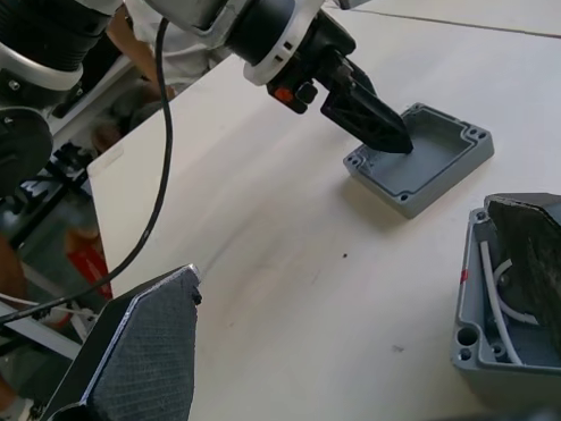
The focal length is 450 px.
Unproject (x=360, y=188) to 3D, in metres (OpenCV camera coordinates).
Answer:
(0.060, -0.016, 0.327)

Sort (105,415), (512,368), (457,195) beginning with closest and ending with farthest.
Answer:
(105,415)
(512,368)
(457,195)

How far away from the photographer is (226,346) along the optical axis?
29.7 centimetres

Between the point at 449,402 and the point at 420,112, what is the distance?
7.80 inches

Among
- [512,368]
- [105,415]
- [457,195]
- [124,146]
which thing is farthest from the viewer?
[124,146]

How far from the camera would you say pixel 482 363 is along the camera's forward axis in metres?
0.152

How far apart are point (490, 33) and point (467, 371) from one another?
0.308 metres

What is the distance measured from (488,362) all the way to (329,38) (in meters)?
0.215

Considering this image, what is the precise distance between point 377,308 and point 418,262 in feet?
0.117

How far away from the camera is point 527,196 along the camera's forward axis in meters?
0.087

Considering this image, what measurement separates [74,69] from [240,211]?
180 mm

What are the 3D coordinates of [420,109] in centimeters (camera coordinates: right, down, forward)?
(9.9, -7.1, 31.1)

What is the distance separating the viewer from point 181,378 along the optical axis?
8.7 centimetres

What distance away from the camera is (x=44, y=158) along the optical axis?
11.33 inches

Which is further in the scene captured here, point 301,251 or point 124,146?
point 124,146

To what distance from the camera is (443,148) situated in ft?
0.964

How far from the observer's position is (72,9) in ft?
0.792

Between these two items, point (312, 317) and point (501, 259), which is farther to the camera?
point (312, 317)

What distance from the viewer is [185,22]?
26.6cm

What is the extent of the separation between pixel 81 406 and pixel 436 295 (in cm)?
20.2

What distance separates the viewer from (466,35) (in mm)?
378

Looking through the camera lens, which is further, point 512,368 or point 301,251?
point 301,251

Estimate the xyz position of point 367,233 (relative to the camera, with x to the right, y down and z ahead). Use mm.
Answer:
(58, 15, 295)
